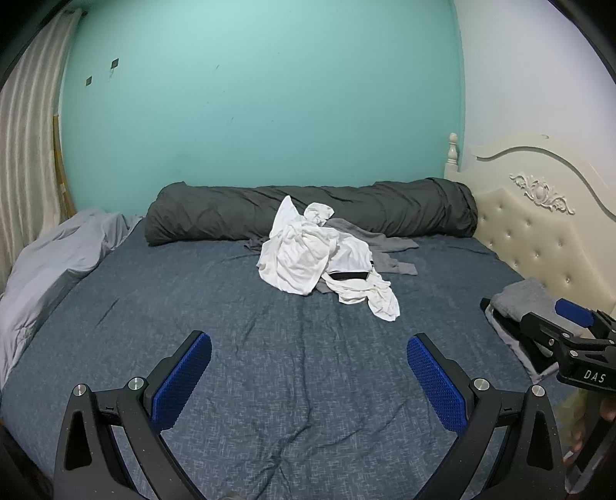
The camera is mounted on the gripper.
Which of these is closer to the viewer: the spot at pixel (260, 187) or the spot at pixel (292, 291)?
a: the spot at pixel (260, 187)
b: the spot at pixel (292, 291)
b
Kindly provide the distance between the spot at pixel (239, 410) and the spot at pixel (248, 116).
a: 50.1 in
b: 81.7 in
a
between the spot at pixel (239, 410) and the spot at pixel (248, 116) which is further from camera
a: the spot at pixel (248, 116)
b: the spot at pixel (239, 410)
a
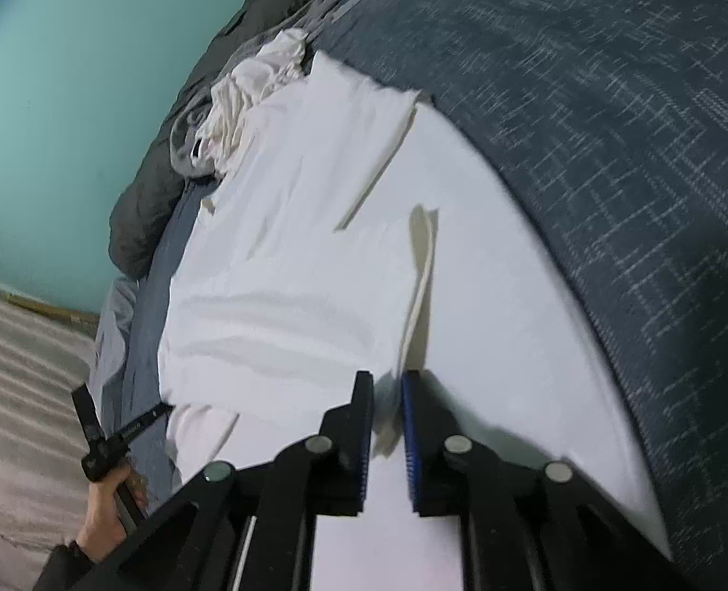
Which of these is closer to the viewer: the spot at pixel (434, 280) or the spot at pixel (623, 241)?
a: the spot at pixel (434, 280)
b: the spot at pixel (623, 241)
b
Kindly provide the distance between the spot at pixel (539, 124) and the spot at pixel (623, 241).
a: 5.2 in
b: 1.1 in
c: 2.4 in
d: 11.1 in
c
